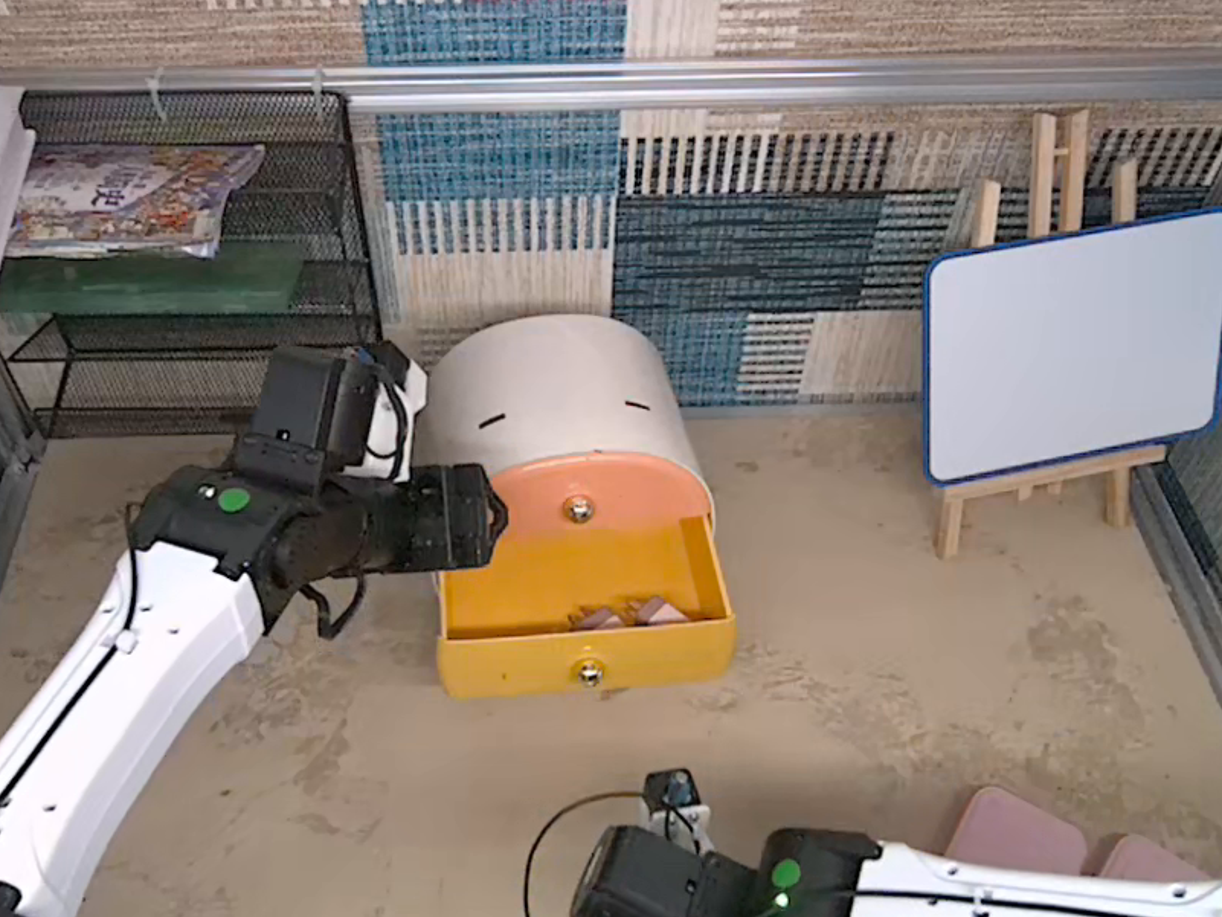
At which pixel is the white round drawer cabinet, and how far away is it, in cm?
(557, 386), 95.1 cm
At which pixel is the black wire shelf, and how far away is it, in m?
(177, 258), 0.833 m
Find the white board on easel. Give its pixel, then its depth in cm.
(1064, 351), 101.7 cm
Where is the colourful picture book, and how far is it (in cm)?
(138, 200), 85.6 cm
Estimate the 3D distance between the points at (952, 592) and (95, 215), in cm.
81.0
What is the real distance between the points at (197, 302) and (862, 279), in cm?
64.3
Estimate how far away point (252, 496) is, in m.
0.574
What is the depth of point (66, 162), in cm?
93.2
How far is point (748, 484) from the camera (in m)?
1.185
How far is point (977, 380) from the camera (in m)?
1.033
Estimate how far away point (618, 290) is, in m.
1.158
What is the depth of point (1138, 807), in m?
0.955
